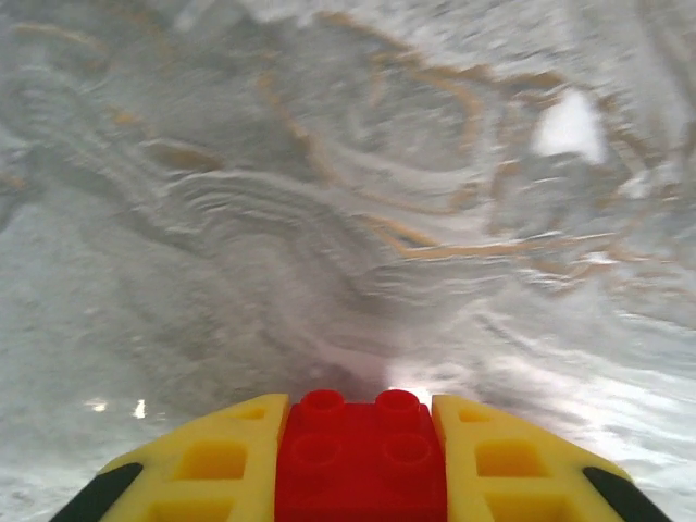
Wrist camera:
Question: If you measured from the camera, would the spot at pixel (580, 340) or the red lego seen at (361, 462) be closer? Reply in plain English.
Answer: When the spot at pixel (580, 340) and the red lego seen at (361, 462) are compared by distance to the camera, the closer is the red lego seen at (361, 462).

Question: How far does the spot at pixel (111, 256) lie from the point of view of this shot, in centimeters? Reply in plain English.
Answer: From the lens, the spot at pixel (111, 256) is about 8.7 centimeters away.

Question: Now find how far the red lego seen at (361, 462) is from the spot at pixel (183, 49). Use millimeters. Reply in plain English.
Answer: The segment joining the spot at pixel (183, 49) and the red lego seen at (361, 462) has a length of 85 millimeters.

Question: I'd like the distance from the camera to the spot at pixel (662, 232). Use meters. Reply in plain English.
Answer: From the lens, the spot at pixel (662, 232) is about 0.123 meters away.

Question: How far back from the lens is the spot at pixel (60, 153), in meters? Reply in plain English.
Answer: Along the camera's viewing axis, the spot at pixel (60, 153) is 0.082 meters out.

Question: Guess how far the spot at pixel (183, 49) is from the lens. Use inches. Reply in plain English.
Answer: The camera sees the spot at pixel (183, 49) at a depth of 3.3 inches.

